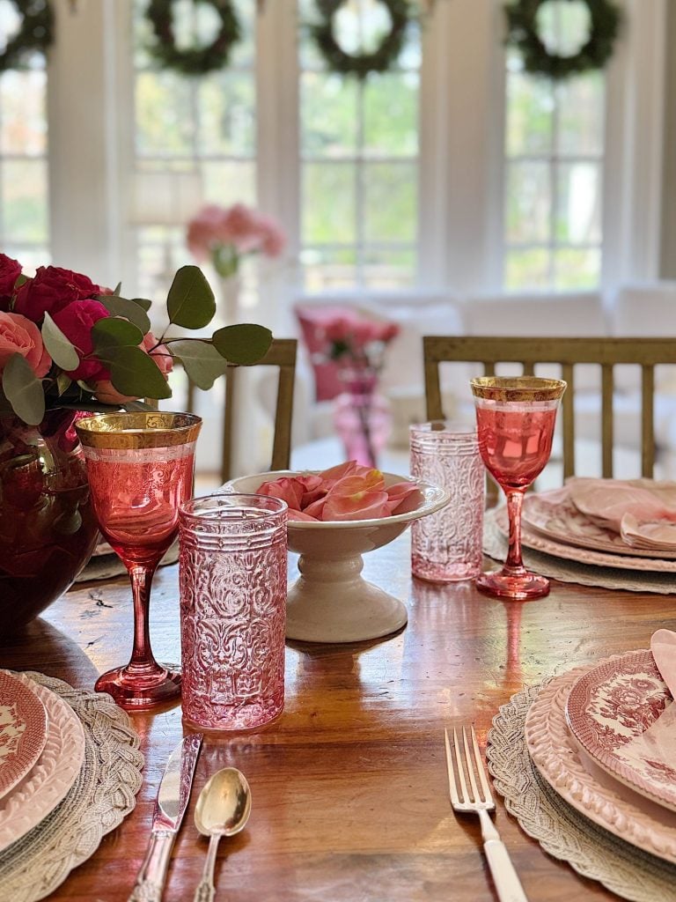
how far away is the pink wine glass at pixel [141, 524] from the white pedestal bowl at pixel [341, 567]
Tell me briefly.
Estimated: 19.9 cm.
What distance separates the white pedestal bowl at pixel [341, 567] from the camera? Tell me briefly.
Estimated at 115.7 cm.
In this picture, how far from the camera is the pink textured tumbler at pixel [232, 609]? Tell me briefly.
It's 97.2 cm away.
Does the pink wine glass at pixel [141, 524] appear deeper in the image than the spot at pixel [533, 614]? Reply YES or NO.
NO
